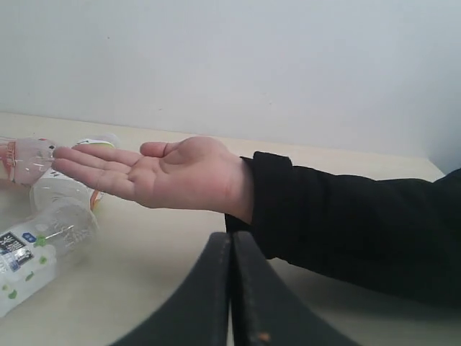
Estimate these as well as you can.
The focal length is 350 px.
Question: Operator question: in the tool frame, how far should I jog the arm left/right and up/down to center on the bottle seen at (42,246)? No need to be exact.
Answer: Move the gripper 16 centimeters left and 11 centimeters down.

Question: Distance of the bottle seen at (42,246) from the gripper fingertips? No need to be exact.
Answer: It's 26 centimeters.

